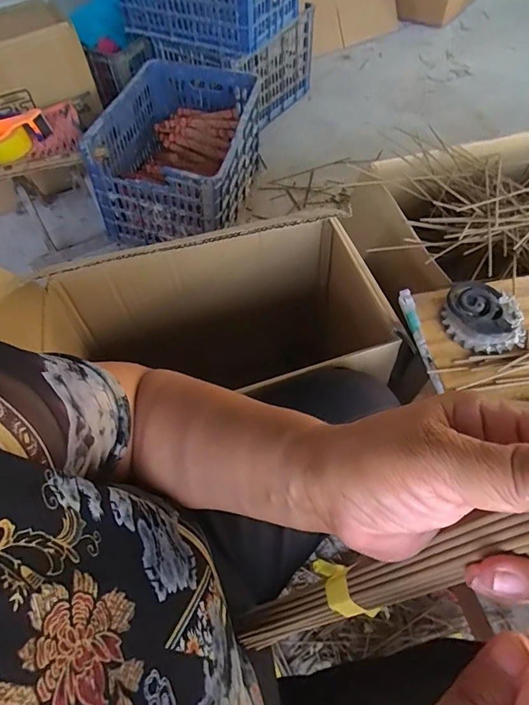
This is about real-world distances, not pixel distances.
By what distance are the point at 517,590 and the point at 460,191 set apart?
72.4 cm

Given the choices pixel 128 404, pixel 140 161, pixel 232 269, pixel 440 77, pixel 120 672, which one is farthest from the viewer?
pixel 440 77

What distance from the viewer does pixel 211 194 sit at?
0.941 metres

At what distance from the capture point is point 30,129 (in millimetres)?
1015

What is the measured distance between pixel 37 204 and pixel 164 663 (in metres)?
1.324

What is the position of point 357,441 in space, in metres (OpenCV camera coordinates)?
(0.037, 0.036, 0.171)

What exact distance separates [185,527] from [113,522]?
2.43 inches

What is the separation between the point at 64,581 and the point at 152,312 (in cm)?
62.3

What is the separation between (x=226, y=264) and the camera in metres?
0.722

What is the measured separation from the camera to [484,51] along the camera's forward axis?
5.394 feet

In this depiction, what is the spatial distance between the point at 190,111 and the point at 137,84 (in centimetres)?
14.8

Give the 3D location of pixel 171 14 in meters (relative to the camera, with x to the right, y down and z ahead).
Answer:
(-0.256, -0.927, 1.171)

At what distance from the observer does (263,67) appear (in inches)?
49.53

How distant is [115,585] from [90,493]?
4.2 cm

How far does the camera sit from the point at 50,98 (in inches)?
44.49

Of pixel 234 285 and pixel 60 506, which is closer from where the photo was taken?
pixel 60 506

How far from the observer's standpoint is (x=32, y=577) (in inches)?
6.33

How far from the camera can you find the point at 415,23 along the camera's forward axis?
1.687 meters

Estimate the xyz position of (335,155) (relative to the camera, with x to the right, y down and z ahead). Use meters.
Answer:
(0.234, -0.648, 1.407)

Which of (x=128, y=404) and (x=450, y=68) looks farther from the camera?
(x=450, y=68)

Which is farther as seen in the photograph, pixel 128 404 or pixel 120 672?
pixel 128 404

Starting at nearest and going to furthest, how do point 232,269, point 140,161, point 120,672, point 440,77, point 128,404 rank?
point 120,672, point 128,404, point 232,269, point 140,161, point 440,77

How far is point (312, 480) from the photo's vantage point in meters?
0.184
